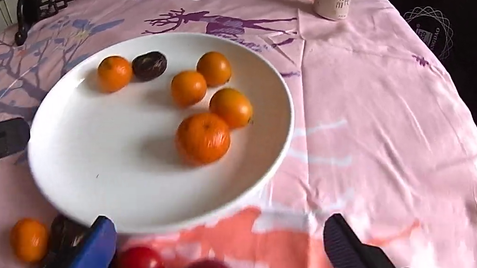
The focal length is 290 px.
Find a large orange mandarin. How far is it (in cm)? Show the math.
Pixel: (203, 136)
Edges: (176, 145), (229, 132)
Size in the image = √((229 - 176)² + (145 - 132)²) = 55 px
Real size ≈ 4.4 cm
Depth = focal length × real size / size in the image = 290 × 4.4 / 55 = 23.2 cm
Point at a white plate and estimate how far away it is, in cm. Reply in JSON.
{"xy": [102, 153], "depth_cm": 25.5}
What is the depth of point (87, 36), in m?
0.414
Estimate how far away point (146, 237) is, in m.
0.208
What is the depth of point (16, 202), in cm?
22.4
